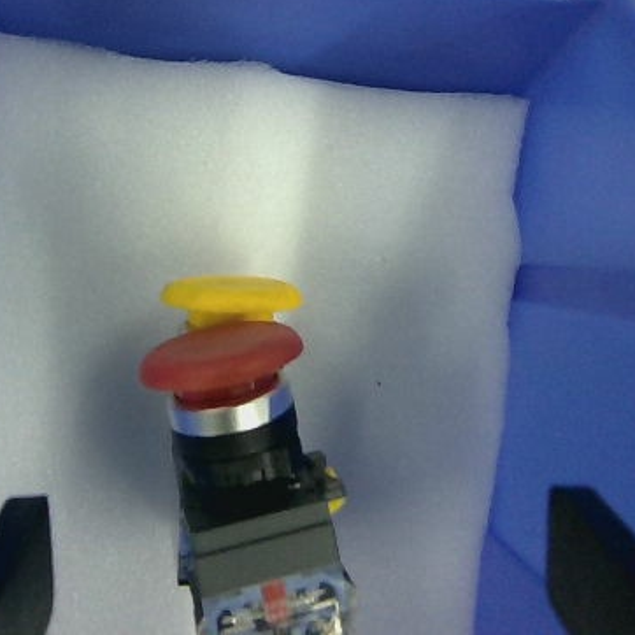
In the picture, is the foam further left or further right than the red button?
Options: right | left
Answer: left
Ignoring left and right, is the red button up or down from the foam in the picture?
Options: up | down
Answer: down
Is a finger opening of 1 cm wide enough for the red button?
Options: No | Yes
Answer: No
